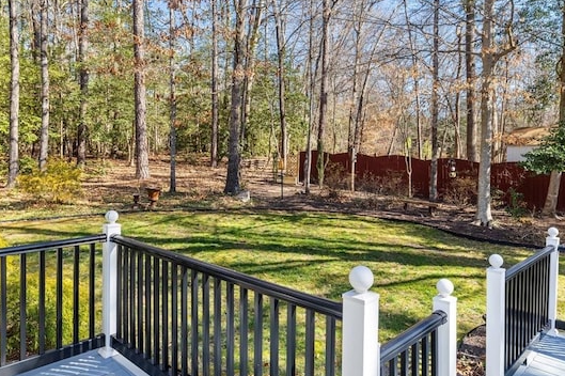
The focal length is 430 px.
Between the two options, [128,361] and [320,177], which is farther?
[320,177]

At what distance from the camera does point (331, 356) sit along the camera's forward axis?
152 cm

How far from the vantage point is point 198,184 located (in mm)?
14132

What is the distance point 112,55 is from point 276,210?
662 centimetres

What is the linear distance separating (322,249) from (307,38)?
17.6 metres

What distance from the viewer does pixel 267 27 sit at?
19913 millimetres

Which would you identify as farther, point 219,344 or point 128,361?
point 128,361

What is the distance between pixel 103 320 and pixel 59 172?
7.23 m

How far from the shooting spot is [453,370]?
183 cm

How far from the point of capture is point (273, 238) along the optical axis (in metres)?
7.07

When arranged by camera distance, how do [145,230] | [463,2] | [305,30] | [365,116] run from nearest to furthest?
[145,230], [463,2], [305,30], [365,116]

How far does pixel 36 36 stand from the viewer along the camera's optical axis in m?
15.9

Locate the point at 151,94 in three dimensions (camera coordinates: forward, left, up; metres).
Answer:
(19.56, 5.87, 4.18)

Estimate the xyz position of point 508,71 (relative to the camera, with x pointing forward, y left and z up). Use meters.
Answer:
(10.29, -5.56, 2.87)

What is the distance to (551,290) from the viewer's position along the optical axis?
3.36 m

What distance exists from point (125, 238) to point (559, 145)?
716 cm

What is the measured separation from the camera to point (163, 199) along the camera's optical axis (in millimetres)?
10764

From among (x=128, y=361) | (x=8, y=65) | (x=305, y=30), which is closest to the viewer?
(x=128, y=361)

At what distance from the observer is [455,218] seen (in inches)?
372

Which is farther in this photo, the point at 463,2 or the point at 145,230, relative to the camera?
the point at 463,2

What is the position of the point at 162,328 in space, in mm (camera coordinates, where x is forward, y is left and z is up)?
(2437, 679, -801)

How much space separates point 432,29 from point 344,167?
5869mm

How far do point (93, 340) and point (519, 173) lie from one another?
11.5 meters
